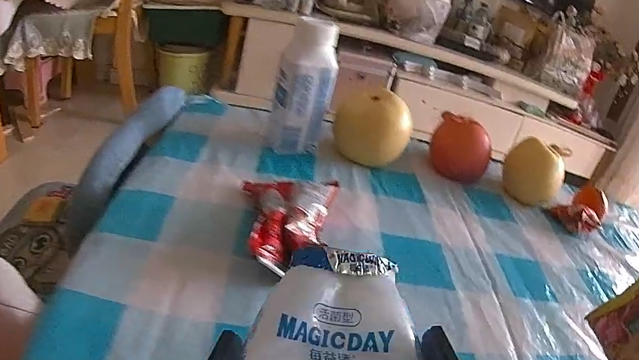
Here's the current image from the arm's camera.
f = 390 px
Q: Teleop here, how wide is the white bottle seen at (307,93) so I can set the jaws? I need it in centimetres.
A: Approx. 5.5 centimetres.
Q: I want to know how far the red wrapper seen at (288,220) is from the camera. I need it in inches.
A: Approx. 10.5 inches.
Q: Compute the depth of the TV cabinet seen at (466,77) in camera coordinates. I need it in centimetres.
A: Approx. 139.3 centimetres.
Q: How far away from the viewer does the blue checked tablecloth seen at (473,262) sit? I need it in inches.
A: Approx. 12.6 inches.
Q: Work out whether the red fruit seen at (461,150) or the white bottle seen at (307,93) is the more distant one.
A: The red fruit.
